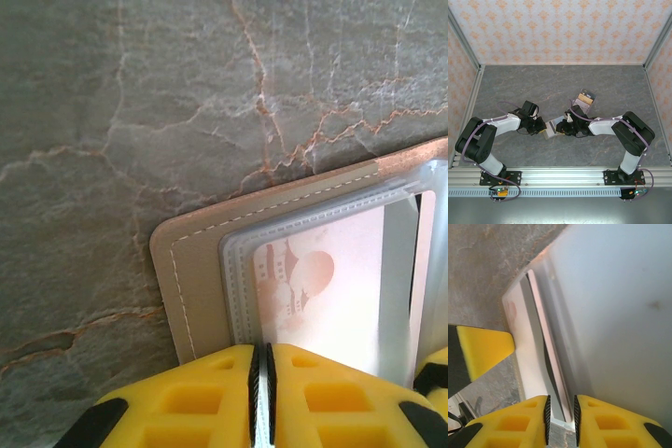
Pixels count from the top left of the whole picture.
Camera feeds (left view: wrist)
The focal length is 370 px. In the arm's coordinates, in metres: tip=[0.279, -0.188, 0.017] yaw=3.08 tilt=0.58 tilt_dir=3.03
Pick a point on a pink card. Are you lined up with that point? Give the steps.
Pink card: pixel (337, 289)
Where the gripper would land: (246, 343)
Offset right in the image ≈ 0.023 m
Offset up in the image ≈ 0.013 m
Image right, in the arm's axes = (cos(yaw), sin(yaw)) = (cos(3.08), sin(3.08)) = (-0.998, 0.062)
Image up, in the arm's axes = (-sin(yaw), cos(yaw)) = (-0.062, -0.998)
Move = offset right * image right + offset up * image up = 0.023 * (-0.998, 0.062) + 0.013 * (-0.062, -0.998) = (-0.024, -0.012) m
Target = tip + move = (0.279, -0.188) + (-0.024, -0.012) = (0.255, -0.200) m
Distance to move = sqrt((-0.024)^2 + (-0.012)^2) = 0.027 m
Lined up (within 0.02 m)? 0.027 >= 0.02, so no
